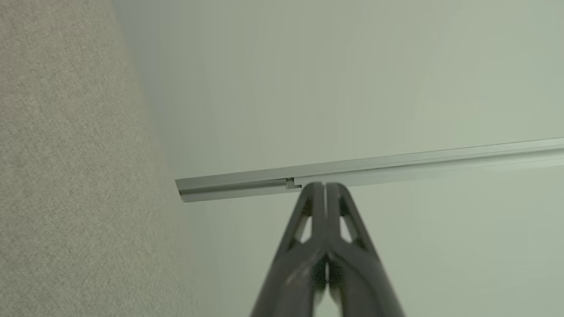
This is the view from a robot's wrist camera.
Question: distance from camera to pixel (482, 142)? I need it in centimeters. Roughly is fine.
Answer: 74cm

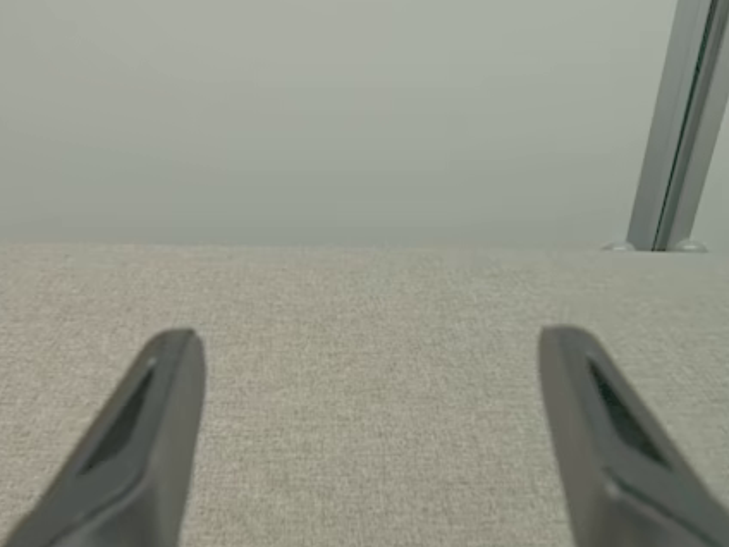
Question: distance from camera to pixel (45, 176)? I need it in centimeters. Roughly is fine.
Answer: 75cm

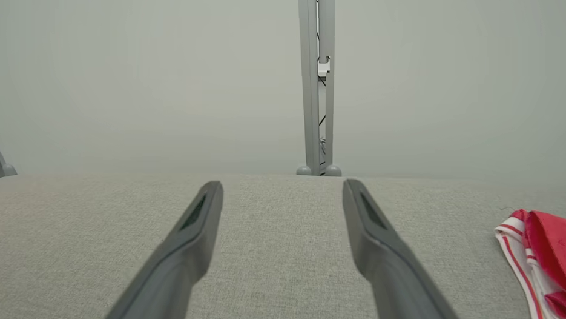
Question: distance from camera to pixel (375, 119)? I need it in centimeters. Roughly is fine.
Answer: 69cm

